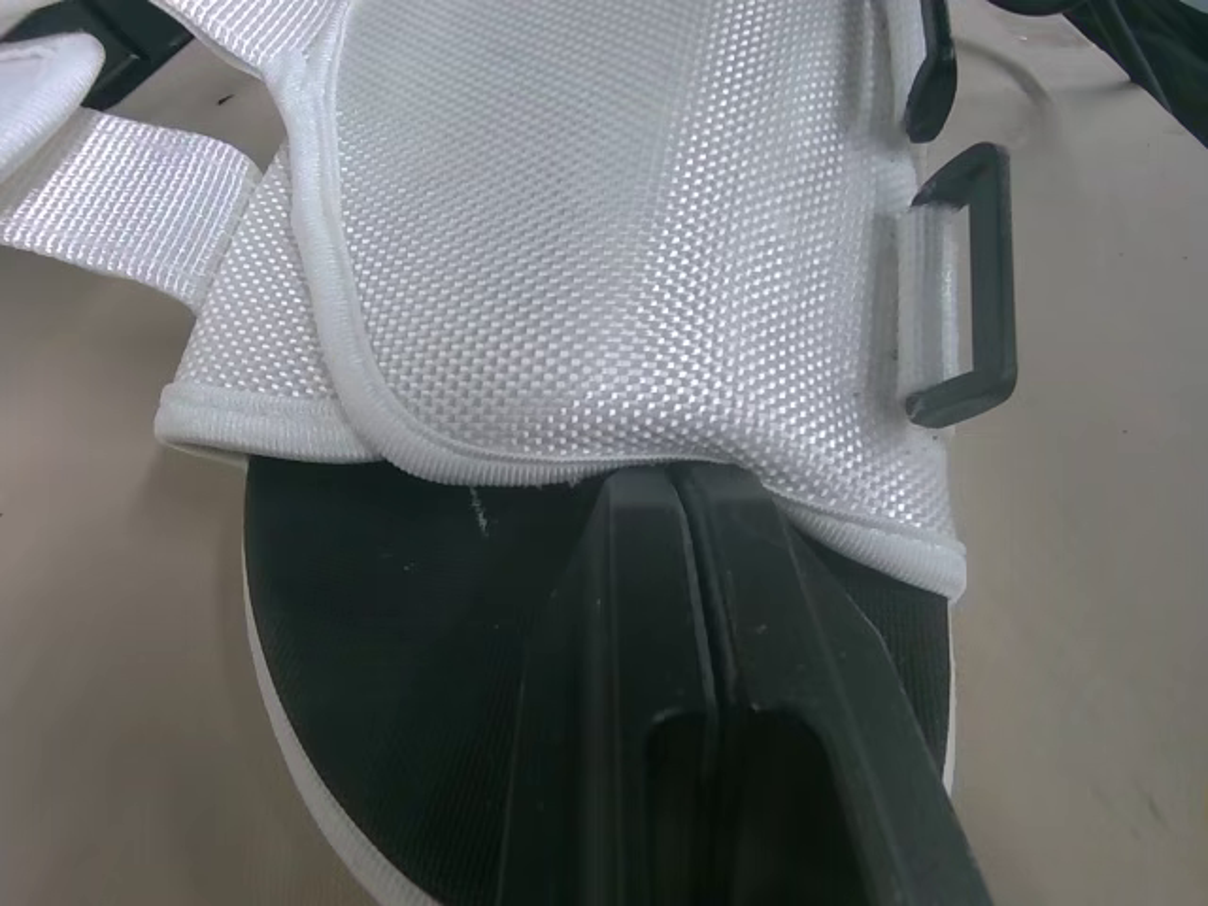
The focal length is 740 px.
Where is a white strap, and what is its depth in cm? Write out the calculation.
Position in the image: (140, 202)
Endpoints: (28, 164), (231, 234)
Size in pixels = √((231 − 28)² + (234 − 164)²) = 215 px
True size ≈ 3.1 cm
Distance from the camera = focal length × true size ÷ size in pixels = 740 × 3.1 ÷ 215 = 10.7 cm
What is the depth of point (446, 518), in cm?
9.8
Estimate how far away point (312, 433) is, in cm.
10.2
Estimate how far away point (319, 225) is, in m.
0.111
